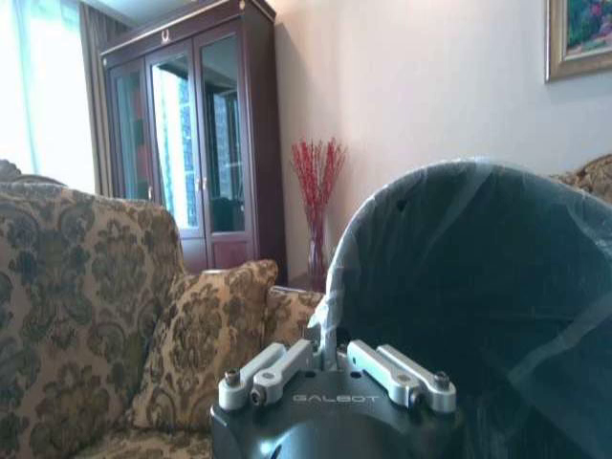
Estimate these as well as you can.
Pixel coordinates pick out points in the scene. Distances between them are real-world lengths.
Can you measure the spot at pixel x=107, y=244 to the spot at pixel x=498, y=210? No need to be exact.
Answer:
1109mm
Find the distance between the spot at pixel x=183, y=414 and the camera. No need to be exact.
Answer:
858mm
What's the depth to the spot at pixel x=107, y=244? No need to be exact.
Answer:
999mm
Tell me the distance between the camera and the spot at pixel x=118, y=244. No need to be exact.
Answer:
1031mm
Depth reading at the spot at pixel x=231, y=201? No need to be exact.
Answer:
2346mm
